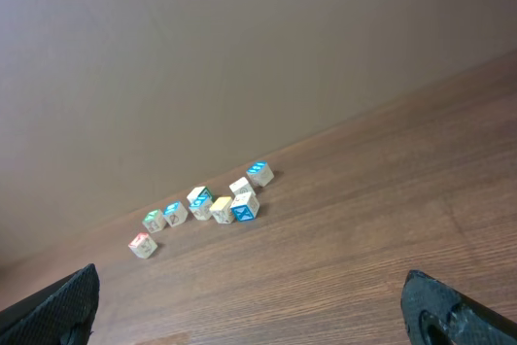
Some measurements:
Query: whats the distance to the cube near (246, 205) from the gripper fingers
Measure in cm. Tell me briefly.
Result: Measured from the fingertips, the cube near (246, 205) is 36.9 cm away.
